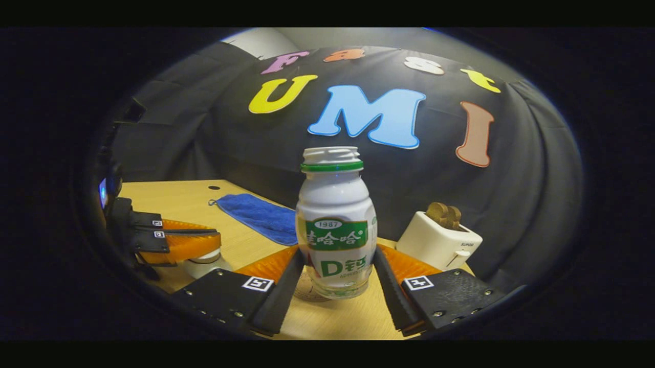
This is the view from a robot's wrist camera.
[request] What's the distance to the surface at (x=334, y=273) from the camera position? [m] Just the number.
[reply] 0.111
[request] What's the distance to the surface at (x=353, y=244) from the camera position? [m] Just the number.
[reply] 0.102
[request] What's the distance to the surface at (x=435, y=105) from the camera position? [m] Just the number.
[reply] 0.330
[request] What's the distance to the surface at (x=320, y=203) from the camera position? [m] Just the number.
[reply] 0.098
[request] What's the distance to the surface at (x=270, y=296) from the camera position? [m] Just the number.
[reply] 0.061
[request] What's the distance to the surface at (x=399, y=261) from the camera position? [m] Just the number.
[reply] 0.101
